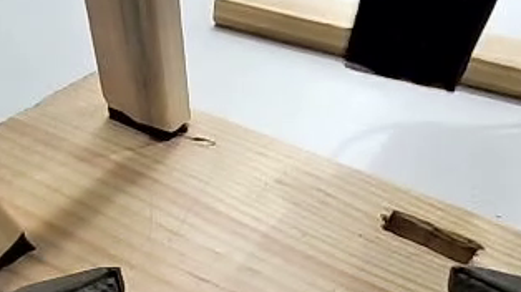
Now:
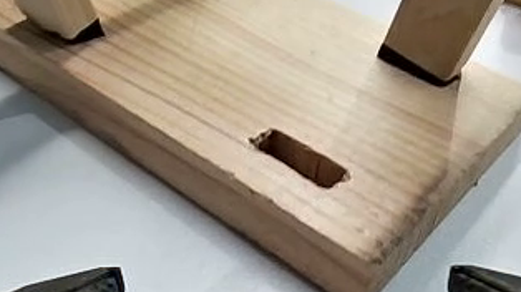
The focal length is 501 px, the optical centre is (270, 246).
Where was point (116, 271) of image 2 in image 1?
on the gripper
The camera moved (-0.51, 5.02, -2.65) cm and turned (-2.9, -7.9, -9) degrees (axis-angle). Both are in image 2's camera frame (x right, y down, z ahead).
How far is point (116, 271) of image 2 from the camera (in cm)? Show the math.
In image 1: it moves with the camera, so can't triangulate
Depth by eye ≈ 9.9 cm
